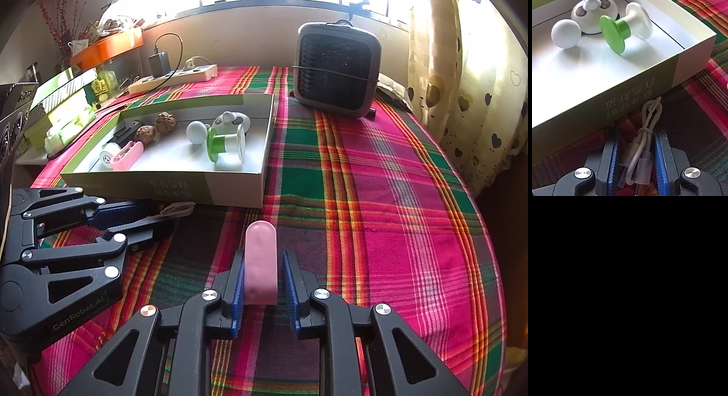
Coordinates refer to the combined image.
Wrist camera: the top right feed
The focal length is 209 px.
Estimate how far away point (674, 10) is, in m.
0.16
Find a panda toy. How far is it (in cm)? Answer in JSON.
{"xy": [594, 10], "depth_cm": 18.2}
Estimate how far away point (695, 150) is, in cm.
12.1
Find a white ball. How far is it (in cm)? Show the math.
Location: (566, 33)
Endpoints: (559, 47), (573, 19)
Size in pixels = √((573 - 559)² + (47 - 19)²) = 31 px
Physical size ≈ 2.6 cm
Distance = focal length · physical size / size in pixels = 209 · 2.6 / 31 = 17.5 cm
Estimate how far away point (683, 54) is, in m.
0.12
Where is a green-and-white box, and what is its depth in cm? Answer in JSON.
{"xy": [636, 93], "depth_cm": 12.4}
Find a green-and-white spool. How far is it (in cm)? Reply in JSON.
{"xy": [626, 28], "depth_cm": 15.7}
